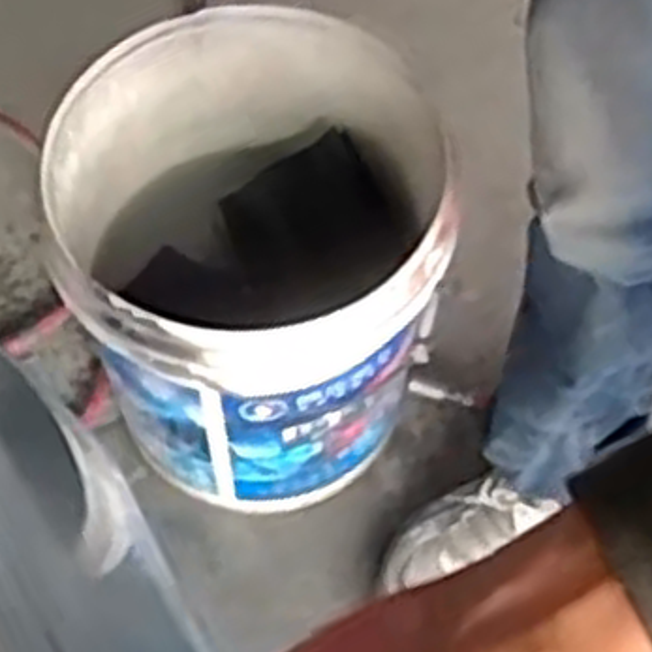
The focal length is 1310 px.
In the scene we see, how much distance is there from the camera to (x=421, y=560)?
3.799ft

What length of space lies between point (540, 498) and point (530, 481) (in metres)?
0.03

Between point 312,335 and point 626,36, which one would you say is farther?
point 312,335

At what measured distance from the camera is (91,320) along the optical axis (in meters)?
0.92

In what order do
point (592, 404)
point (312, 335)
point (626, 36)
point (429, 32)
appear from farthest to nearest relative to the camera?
point (429, 32) > point (592, 404) > point (312, 335) > point (626, 36)

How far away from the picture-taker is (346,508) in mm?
1227

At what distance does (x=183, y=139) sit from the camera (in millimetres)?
1153

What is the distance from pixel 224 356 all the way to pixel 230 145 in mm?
311

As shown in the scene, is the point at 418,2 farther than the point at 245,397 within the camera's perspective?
Yes

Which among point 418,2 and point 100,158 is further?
point 418,2

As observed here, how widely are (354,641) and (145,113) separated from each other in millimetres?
839

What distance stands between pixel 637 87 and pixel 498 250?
2.008 feet

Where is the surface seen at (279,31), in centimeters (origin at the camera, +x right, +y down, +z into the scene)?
(-3.8, -24.2, 106.3)

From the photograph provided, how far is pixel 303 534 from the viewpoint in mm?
1220

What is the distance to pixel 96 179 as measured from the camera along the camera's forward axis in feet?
3.61

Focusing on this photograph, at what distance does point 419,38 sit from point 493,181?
21.1 centimetres

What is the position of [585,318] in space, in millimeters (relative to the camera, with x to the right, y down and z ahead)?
(182, -6, 936)

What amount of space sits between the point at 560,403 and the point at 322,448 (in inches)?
8.81

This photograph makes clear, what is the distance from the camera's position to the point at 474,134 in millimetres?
1404

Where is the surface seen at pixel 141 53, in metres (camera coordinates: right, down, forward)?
(-0.148, -0.219, 1.038)

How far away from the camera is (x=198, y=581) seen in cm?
120.3

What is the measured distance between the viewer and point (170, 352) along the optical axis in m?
0.92

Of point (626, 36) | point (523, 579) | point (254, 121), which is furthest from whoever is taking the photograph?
point (254, 121)
